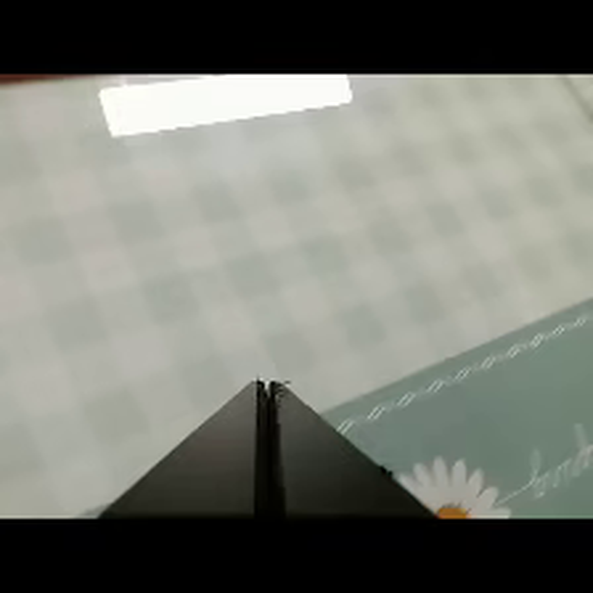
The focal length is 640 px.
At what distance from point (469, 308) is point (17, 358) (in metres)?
0.417

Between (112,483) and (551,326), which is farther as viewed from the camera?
(551,326)

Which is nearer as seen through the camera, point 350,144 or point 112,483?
point 112,483

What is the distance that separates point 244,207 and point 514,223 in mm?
310

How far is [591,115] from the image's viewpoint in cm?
81.1

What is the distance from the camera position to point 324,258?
0.591m

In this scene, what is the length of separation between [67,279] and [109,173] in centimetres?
10.6

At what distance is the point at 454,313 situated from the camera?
621mm

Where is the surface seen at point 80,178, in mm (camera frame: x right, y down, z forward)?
(-164, -107, 532)

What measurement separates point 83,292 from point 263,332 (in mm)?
150

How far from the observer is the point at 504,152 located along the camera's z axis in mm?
730

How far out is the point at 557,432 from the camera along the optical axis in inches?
23.90

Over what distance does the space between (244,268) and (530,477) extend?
32.1 centimetres

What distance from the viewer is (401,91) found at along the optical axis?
70.2cm

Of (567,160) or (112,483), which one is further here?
(567,160)

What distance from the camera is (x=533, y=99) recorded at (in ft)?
2.574

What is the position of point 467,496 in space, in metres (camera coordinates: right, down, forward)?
(0.164, 0.163, 0.547)

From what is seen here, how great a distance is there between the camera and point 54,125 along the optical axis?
54.0cm

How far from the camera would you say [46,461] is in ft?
1.452

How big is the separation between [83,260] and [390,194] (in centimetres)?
31.3

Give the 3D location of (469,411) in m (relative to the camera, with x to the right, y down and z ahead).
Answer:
(0.177, 0.096, 0.582)
